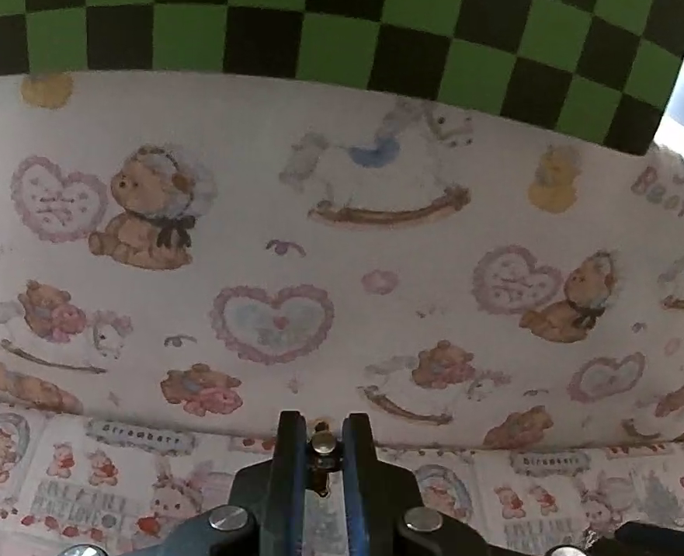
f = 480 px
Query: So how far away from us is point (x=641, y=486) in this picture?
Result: Point (x=641, y=486) sits about 18.1 centimeters away.
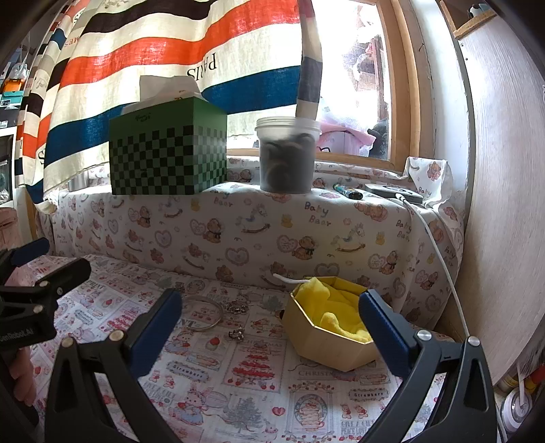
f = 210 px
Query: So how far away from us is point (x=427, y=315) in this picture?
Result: Point (x=427, y=315) sits about 27.0 centimeters away.
